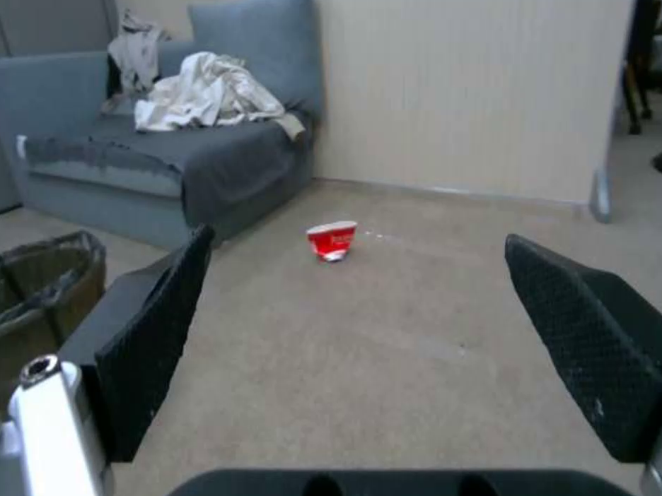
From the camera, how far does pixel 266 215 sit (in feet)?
4.712

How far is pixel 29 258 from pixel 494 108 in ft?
4.606

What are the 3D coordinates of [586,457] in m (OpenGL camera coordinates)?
(0.398, -0.245, -0.525)

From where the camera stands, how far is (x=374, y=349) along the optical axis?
768 mm

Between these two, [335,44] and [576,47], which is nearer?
[576,47]

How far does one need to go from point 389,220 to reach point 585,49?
763 mm

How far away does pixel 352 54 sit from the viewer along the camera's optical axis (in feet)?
4.856

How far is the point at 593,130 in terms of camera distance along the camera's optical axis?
116.5 centimetres

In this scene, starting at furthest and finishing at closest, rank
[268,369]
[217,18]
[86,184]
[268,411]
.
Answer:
1. [217,18]
2. [86,184]
3. [268,369]
4. [268,411]

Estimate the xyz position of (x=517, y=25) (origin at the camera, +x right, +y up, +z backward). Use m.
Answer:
(0.643, 0.576, -1.178)

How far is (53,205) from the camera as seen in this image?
165.0cm

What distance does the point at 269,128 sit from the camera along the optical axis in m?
1.367

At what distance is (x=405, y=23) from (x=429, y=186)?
499 millimetres

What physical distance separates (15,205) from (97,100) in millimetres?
590

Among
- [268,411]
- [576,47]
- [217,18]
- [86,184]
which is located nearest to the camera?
[268,411]

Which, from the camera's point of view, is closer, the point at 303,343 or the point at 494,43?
the point at 303,343

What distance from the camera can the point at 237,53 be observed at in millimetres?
1543

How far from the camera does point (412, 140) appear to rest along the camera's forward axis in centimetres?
146.4

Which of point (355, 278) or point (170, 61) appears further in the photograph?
point (170, 61)

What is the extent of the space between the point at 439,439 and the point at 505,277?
499 mm

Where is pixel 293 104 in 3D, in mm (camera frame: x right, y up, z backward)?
(-163, 471, -1521)

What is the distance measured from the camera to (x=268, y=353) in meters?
0.787

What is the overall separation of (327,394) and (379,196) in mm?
918
